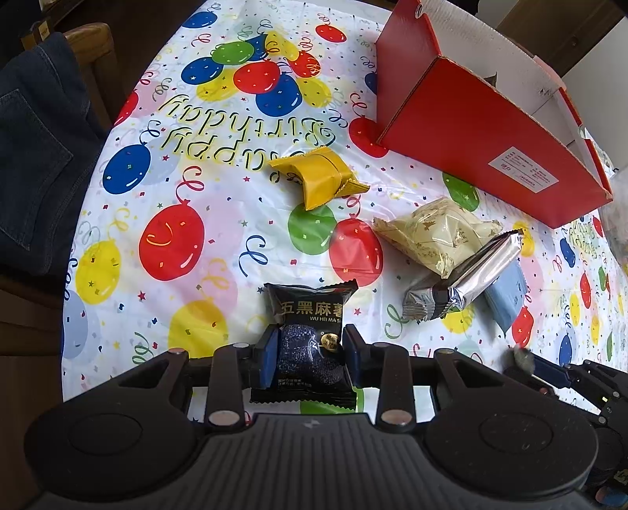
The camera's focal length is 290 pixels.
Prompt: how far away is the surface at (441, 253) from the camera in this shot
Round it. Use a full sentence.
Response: The surface at (441, 253) is at a depth of 17 cm.

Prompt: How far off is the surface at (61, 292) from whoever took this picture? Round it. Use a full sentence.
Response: From the lens, the surface at (61, 292) is about 31 cm away.

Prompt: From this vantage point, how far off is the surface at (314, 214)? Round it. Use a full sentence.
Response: Measured from the camera, the surface at (314, 214) is 21 cm away.

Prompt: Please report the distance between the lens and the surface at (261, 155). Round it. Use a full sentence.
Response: In this image, the depth of the surface at (261, 155) is roughly 21 cm.

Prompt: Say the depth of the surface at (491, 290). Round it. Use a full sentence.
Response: From the viewpoint of this photo, the surface at (491, 290) is 21 cm away.

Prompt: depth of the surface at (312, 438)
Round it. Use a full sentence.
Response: The surface at (312, 438) sits 5 cm from the camera.

